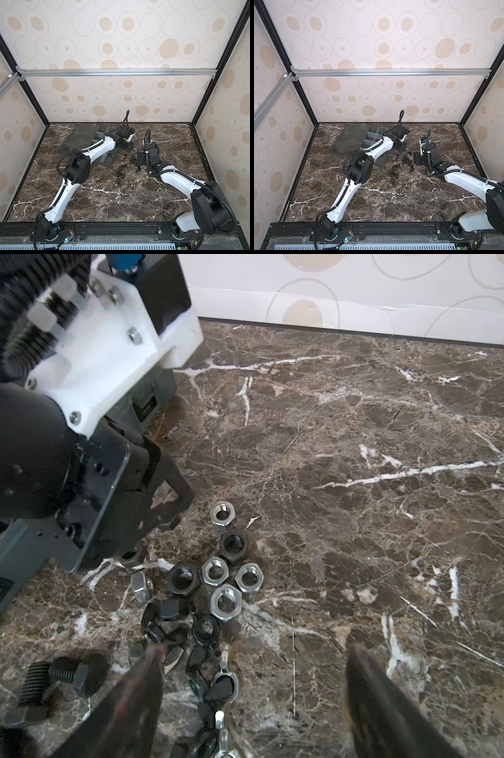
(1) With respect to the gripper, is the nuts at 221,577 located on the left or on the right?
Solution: left
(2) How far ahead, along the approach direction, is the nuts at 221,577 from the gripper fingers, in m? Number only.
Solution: 0.113
